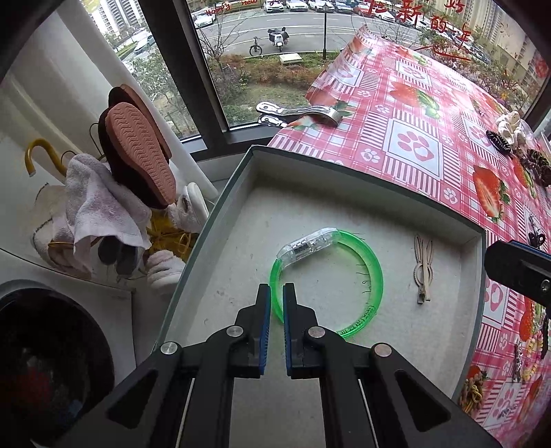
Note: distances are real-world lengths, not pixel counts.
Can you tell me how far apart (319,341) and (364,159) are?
0.175 metres

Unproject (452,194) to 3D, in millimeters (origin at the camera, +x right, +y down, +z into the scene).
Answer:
(185, -44, 166)

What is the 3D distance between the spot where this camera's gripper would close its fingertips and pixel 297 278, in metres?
0.023

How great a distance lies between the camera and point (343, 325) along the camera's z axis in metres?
0.133

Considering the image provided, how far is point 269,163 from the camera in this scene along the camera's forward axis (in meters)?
0.161

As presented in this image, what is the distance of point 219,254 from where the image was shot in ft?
0.517

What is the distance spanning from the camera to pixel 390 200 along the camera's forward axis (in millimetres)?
144

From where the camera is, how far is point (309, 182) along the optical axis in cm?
16.2

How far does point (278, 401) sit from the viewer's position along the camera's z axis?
118mm

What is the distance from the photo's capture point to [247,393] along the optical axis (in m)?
0.122

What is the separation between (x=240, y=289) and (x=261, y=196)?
3.06 inches

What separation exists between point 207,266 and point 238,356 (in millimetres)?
86

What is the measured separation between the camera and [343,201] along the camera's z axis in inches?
6.40

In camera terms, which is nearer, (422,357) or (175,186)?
(422,357)

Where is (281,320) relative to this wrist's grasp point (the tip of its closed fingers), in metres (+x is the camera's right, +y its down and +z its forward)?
(0.003, 0.023, 0.007)

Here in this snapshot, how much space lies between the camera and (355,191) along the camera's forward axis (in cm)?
15.2

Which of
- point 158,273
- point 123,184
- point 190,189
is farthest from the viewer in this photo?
point 190,189

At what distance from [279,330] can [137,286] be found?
0.838 metres

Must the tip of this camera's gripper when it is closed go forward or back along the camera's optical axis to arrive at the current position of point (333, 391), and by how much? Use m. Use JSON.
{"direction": "back", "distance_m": 0.080}

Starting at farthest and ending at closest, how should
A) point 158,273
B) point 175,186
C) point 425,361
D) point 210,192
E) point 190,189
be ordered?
point 210,192
point 190,189
point 158,273
point 175,186
point 425,361

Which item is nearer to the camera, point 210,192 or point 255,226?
point 255,226

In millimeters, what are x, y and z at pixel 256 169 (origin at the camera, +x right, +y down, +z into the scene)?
(-17, -54, 166)

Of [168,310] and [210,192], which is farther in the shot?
[210,192]

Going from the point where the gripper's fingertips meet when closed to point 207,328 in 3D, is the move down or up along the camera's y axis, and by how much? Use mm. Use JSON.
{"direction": "down", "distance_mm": 35}

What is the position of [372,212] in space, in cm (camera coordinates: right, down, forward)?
(7.6, -1.8, 15.8)

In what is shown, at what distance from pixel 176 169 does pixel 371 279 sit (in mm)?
594

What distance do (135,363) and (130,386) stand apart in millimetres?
877
